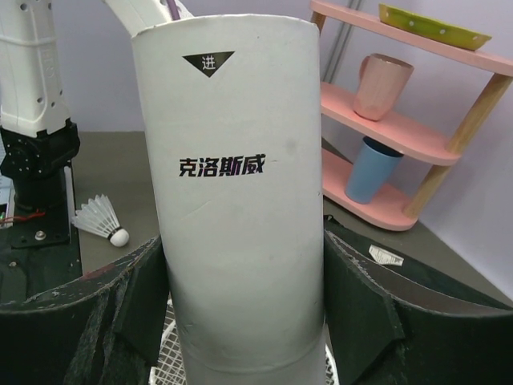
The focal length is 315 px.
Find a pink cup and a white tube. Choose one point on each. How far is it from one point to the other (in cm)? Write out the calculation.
Pink cup: at (380, 84), depth ~ 57.7 cm
White tube: at (232, 120), depth ~ 8.7 cm
Gap in the image plane ~ 30.0 cm
Depth gap = 57.7 - 8.7 = 49.0 cm
Distance = sqrt(gap in the image plane**2 + depth gap**2) = sqrt(30.0**2 + 49.0**2) = 57.5 cm
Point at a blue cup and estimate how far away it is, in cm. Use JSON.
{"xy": [370, 168], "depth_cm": 63.1}
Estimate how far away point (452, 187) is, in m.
0.709
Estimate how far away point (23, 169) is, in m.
0.423
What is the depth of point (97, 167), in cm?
61.9
